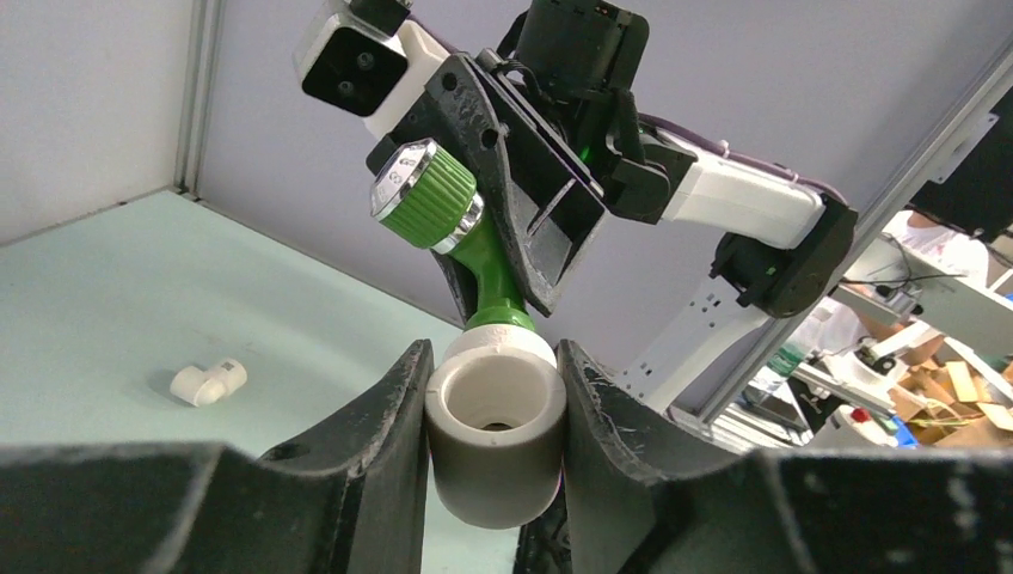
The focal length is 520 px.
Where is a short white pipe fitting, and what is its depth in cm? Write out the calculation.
Pixel: (493, 391)
Endpoints: (495, 325), (495, 529)
Size in pixels = 529 - 325 = 204 px
Actual size: about 5.0 cm
Depth = focal length * actual size / size in pixels = 520 * 5.0 / 204 = 12.7 cm
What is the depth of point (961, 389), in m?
3.470
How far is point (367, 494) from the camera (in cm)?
6.3
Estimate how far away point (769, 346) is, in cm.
86.8
